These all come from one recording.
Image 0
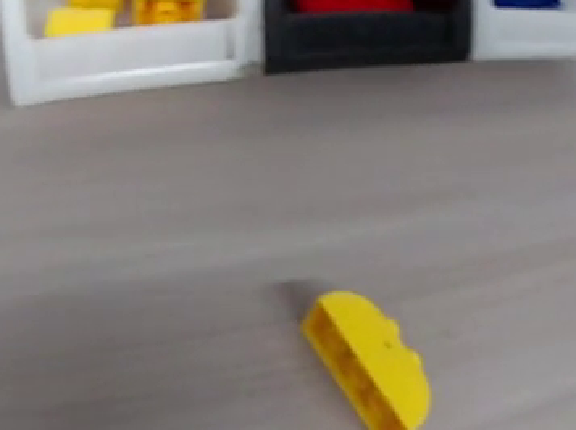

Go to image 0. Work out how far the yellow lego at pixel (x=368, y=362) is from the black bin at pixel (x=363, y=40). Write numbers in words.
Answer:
seventeen centimetres
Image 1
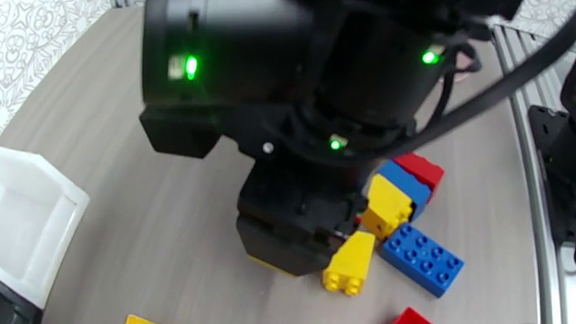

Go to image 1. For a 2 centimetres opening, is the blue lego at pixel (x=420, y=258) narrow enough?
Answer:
no
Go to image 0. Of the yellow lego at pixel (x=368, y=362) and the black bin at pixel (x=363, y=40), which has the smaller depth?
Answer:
the yellow lego
